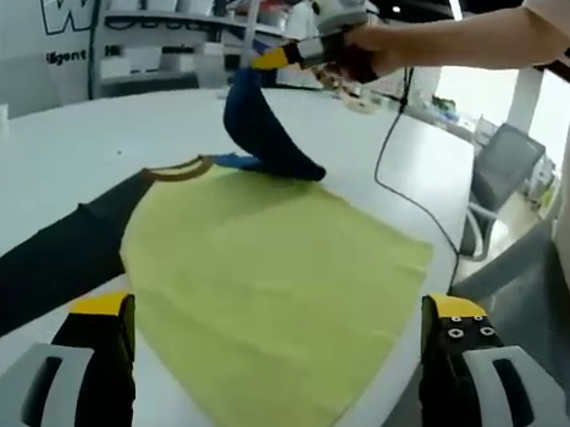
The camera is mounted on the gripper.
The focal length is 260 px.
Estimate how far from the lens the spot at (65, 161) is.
roughly 36.6 centimeters
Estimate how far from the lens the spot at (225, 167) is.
roughly 46.0 centimeters
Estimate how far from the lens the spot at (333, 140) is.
roughly 73.8 centimeters
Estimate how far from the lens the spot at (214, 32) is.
roughly 241.5 centimeters
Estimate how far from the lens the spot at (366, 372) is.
roughly 19.9 centimeters
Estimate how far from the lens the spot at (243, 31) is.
roughly 257.4 centimeters
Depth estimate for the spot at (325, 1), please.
roughly 27.2 centimeters
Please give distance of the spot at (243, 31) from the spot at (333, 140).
roughly 279.0 centimeters
